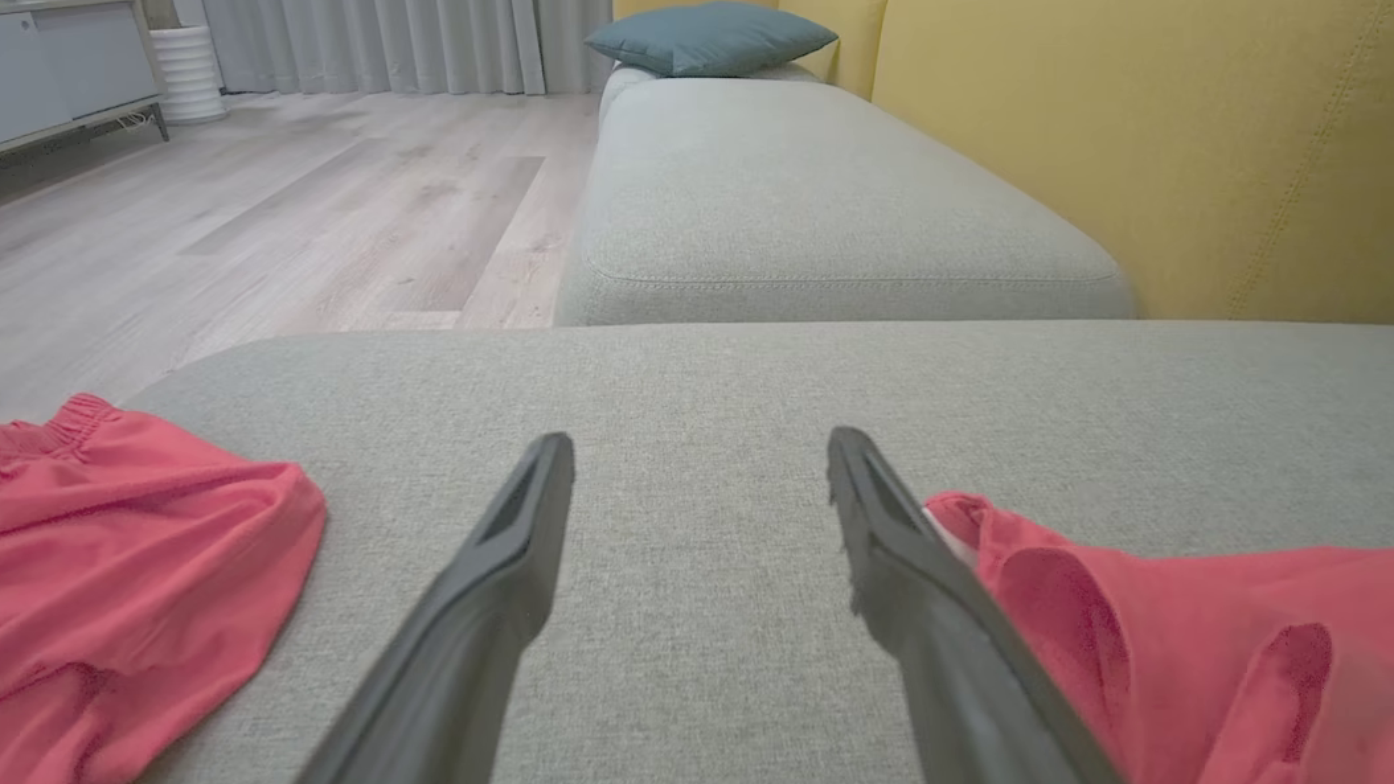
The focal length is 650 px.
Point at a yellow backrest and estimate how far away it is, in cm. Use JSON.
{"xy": [1234, 64], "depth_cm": 54.9}
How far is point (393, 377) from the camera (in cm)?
35.5
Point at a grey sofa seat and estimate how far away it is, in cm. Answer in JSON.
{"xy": [1176, 436], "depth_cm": 29.8}
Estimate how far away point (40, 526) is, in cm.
21.0
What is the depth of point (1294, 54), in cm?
49.8
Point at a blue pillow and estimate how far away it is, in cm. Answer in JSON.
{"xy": [712, 40], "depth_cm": 151.0}
